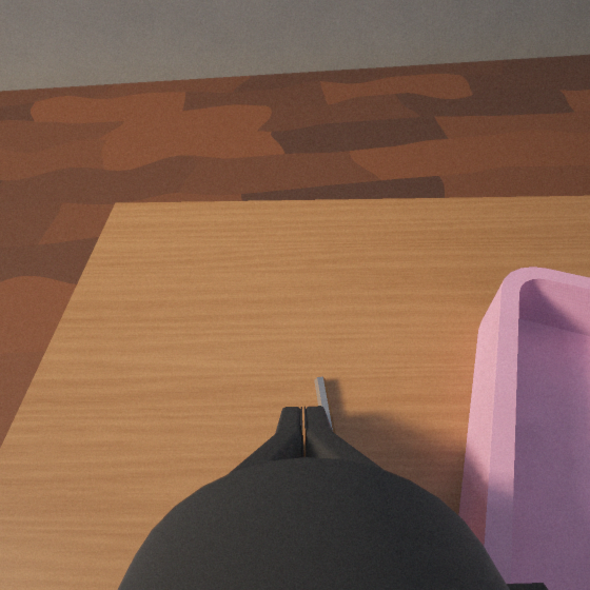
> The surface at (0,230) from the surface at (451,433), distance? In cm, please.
About 30.0 centimetres apart.
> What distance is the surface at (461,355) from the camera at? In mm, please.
I'd say 203 millimetres.
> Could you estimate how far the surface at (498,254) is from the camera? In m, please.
Looks like 0.249 metres.
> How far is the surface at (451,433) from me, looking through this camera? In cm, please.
It's roughly 17.8 centimetres from the lens.
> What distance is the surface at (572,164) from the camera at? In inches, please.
12.2 inches or so.
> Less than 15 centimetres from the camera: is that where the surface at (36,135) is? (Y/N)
N
